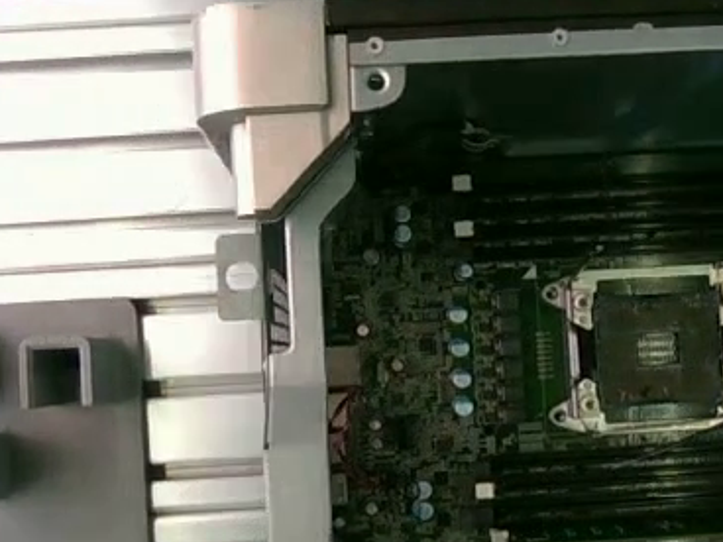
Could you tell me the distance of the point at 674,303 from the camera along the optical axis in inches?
13.99

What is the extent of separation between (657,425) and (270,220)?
222 mm

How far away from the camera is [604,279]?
1.172 feet

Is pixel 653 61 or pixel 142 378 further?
pixel 142 378

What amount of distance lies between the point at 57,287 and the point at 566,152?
248 millimetres

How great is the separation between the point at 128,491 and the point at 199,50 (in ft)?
0.739

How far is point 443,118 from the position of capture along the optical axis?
0.300 meters

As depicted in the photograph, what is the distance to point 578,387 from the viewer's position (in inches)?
13.83

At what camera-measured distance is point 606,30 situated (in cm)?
21.5

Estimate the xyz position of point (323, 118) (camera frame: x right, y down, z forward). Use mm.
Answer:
(-10, -40, 213)

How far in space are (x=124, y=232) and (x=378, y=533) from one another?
186mm

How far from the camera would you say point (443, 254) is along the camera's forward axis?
35.7cm

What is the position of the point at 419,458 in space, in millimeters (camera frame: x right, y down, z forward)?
(26, 85, 348)

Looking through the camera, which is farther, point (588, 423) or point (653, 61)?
point (588, 423)

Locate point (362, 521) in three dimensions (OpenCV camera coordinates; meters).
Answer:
(0.001, 0.113, 0.344)

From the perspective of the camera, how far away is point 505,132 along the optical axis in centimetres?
33.1

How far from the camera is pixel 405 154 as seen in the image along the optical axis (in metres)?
0.345

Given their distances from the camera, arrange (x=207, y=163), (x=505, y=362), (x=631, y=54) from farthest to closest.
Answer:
(x=207, y=163), (x=505, y=362), (x=631, y=54)

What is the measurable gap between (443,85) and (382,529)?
20.2cm

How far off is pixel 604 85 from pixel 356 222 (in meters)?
0.138

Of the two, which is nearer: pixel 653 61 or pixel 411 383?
pixel 653 61

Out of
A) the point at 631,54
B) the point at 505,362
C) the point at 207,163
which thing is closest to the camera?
the point at 631,54

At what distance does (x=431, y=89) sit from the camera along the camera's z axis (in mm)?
245
